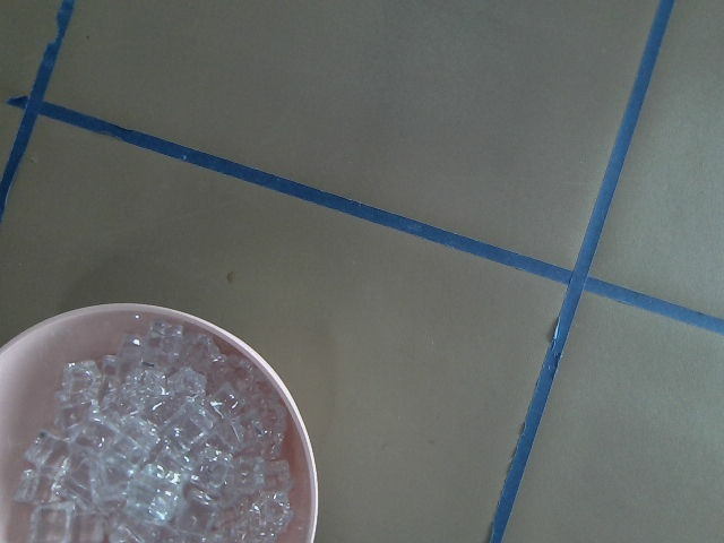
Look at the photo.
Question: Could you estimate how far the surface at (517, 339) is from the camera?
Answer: About 0.37 metres

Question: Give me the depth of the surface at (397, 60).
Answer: About 0.37 metres

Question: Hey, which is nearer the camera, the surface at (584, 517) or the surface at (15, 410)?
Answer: The surface at (15, 410)

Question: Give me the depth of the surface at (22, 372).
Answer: About 0.30 metres

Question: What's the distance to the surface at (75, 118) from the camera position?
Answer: About 0.37 metres

